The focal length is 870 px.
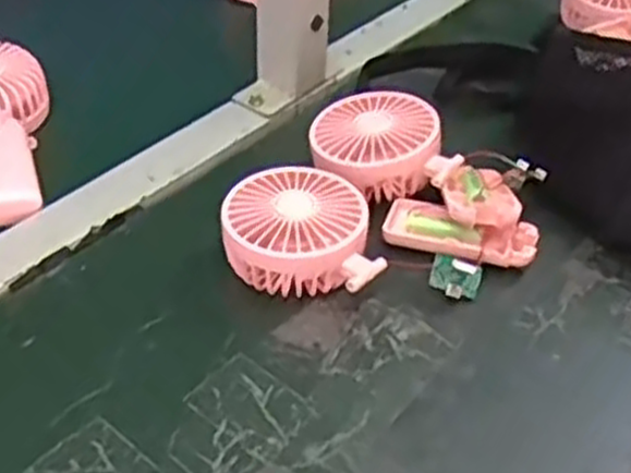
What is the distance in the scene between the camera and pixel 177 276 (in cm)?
52.2

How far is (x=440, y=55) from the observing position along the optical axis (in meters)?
0.69

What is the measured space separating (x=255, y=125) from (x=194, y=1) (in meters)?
0.24

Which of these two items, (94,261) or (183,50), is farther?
(183,50)

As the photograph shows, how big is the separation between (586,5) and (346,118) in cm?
28.1

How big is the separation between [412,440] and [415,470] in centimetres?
1.9

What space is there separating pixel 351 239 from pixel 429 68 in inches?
9.35

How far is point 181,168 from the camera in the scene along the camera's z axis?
601 mm

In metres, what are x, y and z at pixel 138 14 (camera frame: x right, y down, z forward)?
(-0.174, -0.219, 0.855)

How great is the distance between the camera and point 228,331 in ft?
1.63

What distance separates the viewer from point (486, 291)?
1.742 feet

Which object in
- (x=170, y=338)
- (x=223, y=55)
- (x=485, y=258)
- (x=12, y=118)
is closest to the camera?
(x=170, y=338)

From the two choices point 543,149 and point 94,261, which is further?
point 543,149

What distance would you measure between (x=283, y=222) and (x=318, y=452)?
13.7cm

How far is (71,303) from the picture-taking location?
1.664 ft

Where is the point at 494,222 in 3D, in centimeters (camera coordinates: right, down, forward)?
(11.1, -0.8, 53.9)

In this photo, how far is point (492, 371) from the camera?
47.9 cm

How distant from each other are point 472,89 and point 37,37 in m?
0.45

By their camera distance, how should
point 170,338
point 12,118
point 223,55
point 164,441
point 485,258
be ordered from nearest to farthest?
point 164,441
point 170,338
point 485,258
point 12,118
point 223,55

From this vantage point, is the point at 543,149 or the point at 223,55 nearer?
the point at 543,149

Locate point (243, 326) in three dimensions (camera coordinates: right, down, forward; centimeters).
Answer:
(-4.1, 5.2, 50.0)

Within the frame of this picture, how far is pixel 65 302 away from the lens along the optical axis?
0.51 meters

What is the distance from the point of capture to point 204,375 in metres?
0.47
